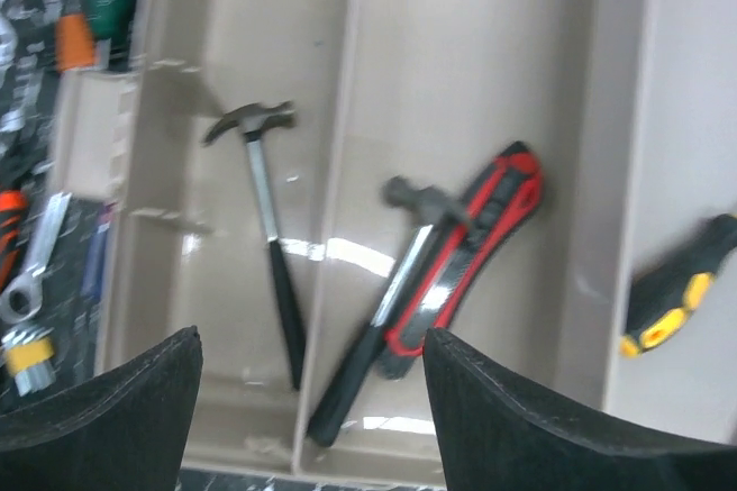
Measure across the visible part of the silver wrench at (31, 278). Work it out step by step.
Actual size ≈ 11.5 cm
Edges: (9, 323), (68, 206)
Size in pixels = √((68 - 9)² + (323 - 206)²) = 131 px
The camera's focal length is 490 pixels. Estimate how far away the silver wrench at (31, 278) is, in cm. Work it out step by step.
Distance from the camera = focal length · actual size / size in pixels = 490 · 11.5 / 131 = 43.0 cm
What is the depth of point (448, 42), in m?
0.300
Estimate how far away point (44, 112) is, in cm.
43.1
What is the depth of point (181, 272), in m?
0.424
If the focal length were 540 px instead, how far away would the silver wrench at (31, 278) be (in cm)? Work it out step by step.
Distance from the camera = focal length · actual size / size in pixels = 540 · 11.5 / 131 = 47.4 cm
